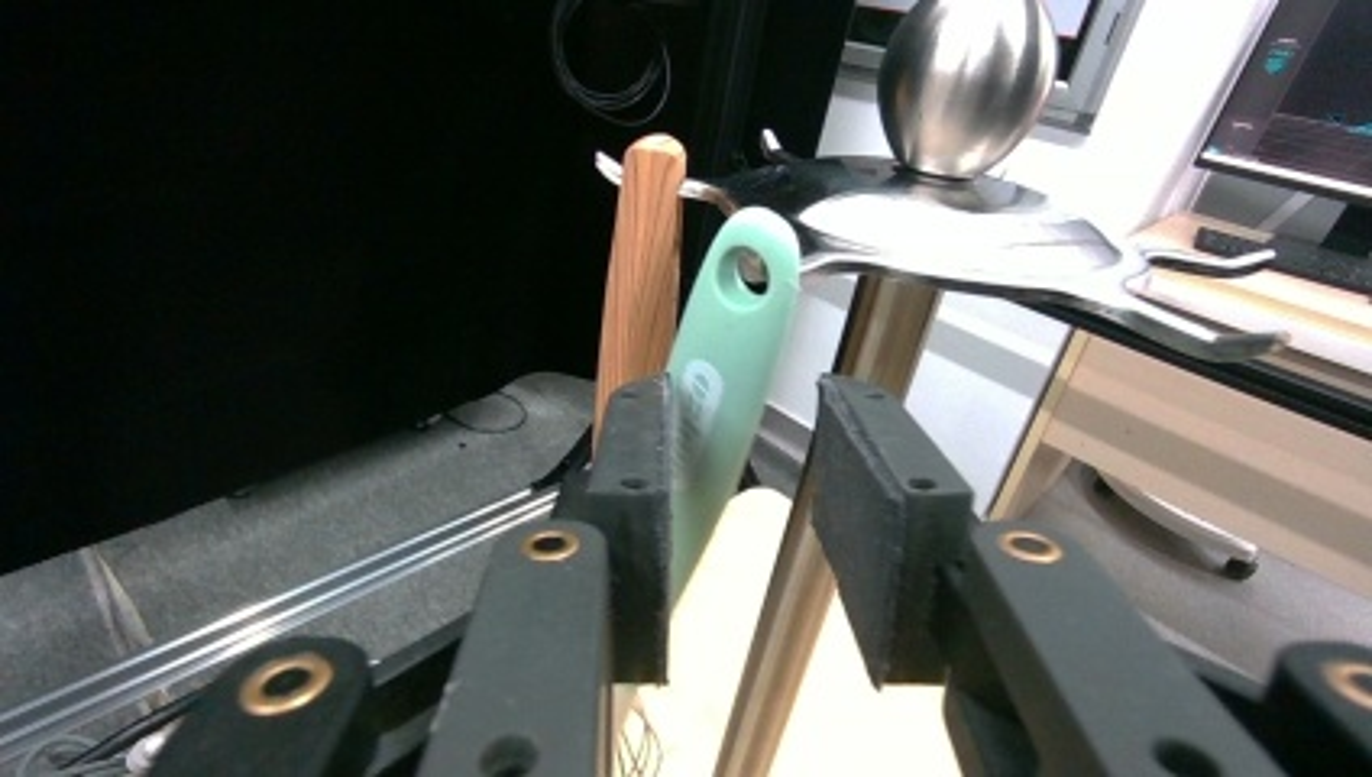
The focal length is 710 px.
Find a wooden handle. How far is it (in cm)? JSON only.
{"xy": [635, 322], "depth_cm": 17.0}
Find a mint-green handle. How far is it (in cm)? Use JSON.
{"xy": [736, 318], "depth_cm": 11.2}
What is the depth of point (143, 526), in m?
1.206
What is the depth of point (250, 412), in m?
1.245
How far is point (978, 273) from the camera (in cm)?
11.8
